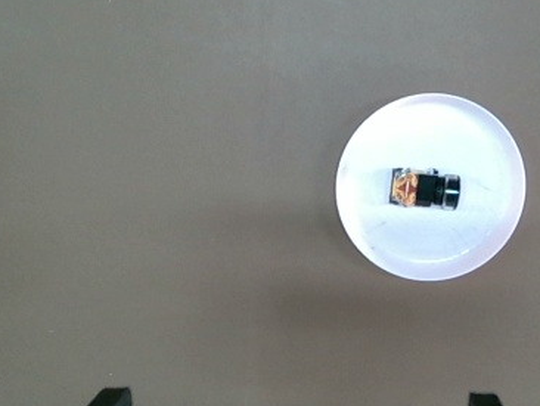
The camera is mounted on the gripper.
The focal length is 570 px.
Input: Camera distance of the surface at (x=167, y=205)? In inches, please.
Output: 24 in.
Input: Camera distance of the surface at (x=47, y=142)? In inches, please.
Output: 24 in.
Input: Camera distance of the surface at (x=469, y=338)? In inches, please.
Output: 23 in.
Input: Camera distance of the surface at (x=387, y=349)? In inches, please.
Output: 23 in.
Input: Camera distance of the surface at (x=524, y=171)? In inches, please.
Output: 21 in.
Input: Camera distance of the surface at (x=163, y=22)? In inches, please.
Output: 22 in.
